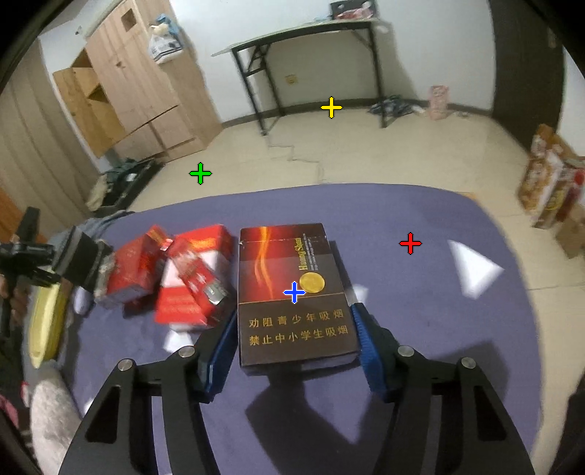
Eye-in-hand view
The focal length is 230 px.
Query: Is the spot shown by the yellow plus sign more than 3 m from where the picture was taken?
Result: No
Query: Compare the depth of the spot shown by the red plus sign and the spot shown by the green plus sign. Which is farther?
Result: The spot shown by the green plus sign
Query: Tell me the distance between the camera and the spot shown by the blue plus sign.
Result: 0.11 m
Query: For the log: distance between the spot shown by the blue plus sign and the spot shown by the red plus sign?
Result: 0.14 m
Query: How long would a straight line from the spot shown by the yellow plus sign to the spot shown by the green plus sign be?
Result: 1.22 m
